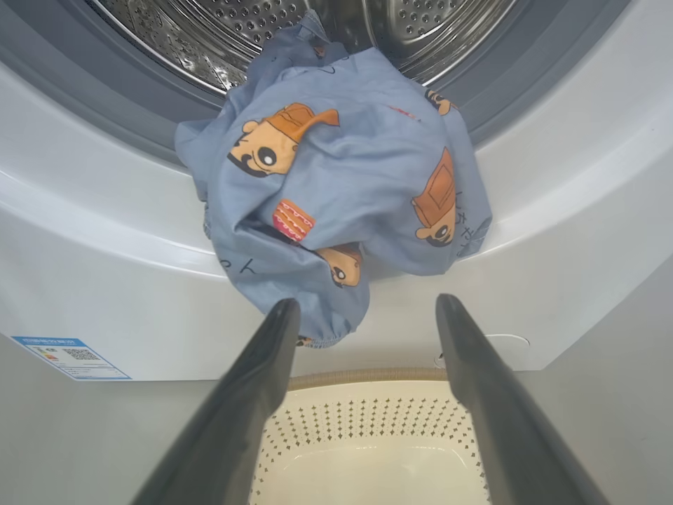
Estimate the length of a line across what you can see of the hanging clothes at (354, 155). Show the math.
Actual size ≈ 13.6 cm
Opposite edges: (213, 247), (443, 98)
Apparent size = sqrt((443 - 213)^2 + (247 - 98)^2) = 274 px
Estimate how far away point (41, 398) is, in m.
0.377
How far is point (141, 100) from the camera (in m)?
0.174
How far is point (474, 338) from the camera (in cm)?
8.1
